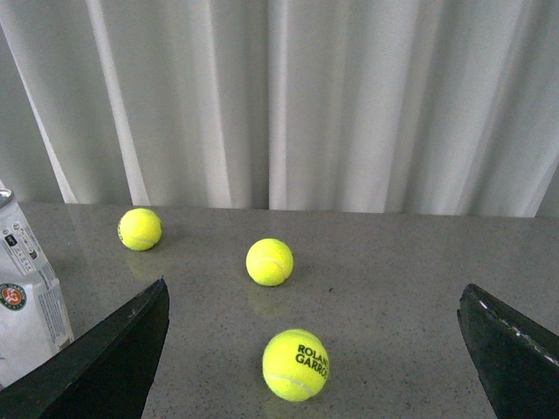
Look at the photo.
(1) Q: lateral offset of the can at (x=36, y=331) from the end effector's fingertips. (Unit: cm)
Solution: 23.0 to the left
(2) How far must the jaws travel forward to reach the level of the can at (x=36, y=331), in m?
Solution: 0.141
